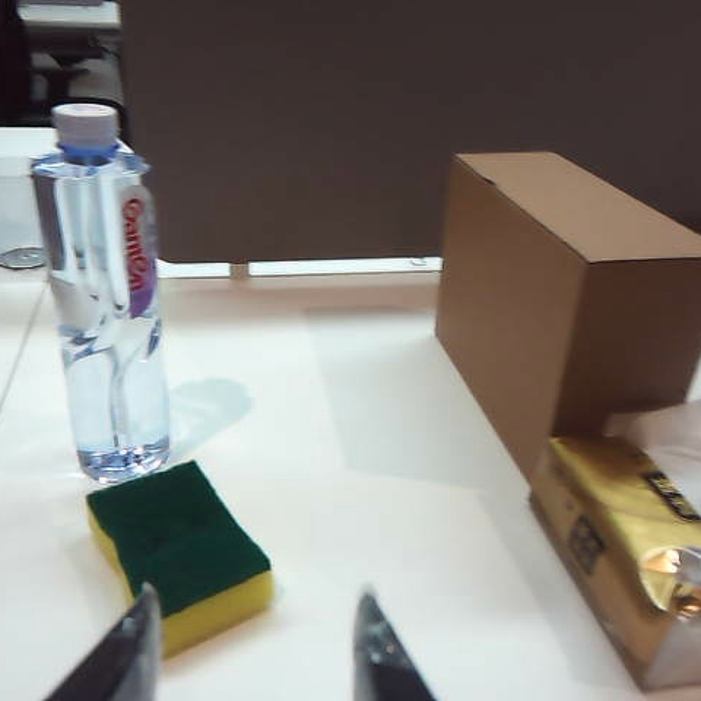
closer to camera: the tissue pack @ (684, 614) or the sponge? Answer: the tissue pack
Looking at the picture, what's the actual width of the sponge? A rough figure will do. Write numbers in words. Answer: seven centimetres
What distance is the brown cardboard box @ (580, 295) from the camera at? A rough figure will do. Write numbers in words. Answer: thirty-eight centimetres
